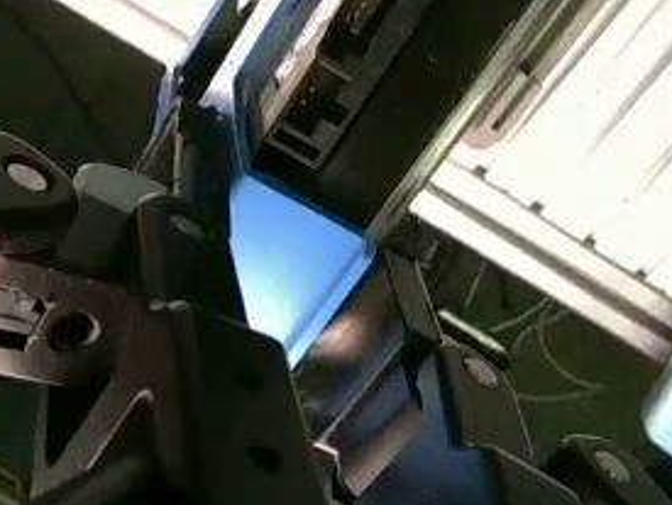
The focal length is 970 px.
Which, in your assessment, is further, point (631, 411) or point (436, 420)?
point (631, 411)

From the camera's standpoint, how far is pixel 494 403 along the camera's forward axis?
0.122 meters

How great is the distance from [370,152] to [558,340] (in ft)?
4.987

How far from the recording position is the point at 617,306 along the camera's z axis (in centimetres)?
58.9

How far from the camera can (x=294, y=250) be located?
0.134 m

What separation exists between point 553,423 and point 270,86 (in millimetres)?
1624

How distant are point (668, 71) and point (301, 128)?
0.434m

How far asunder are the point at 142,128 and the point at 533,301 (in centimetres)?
66.9

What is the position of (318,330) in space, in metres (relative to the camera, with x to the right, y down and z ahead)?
(-0.003, 0.012, 0.143)

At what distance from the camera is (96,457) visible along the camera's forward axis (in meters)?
0.096

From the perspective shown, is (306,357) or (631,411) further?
(631,411)

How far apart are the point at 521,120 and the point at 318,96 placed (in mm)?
410

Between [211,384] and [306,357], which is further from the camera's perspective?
[306,357]

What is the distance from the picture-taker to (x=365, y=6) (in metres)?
0.134

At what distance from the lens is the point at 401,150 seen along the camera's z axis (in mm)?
138

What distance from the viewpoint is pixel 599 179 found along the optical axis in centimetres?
55.1

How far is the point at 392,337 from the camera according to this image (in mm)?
132

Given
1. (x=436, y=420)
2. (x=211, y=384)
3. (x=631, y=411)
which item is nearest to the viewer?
(x=211, y=384)

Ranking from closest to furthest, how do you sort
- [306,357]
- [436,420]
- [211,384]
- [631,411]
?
[211,384]
[436,420]
[306,357]
[631,411]

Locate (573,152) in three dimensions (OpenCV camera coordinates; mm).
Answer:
(125, -53, 543)

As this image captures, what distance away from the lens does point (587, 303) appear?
1.927ft

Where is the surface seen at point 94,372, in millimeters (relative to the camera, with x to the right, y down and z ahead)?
(-28, 14, 108)

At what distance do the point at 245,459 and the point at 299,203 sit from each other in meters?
0.057
